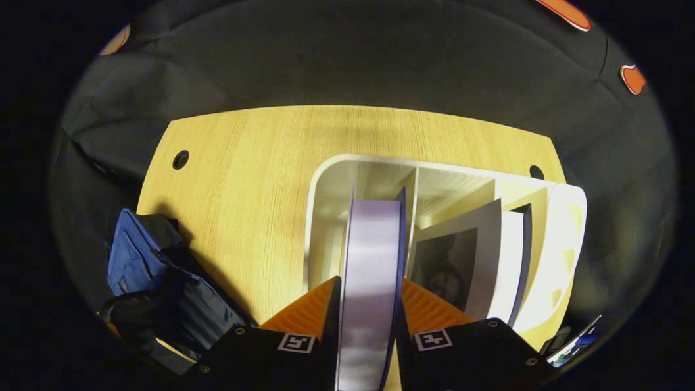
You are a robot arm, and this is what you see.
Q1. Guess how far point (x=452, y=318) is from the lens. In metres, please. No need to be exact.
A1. 0.08 m

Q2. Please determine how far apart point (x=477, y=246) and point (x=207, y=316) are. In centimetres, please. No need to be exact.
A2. 42 cm

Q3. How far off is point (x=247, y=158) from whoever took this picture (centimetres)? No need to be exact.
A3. 37 cm

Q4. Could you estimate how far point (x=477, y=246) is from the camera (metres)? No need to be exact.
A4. 0.13 m

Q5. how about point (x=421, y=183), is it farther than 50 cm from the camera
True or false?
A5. false

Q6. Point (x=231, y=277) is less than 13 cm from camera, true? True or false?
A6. false

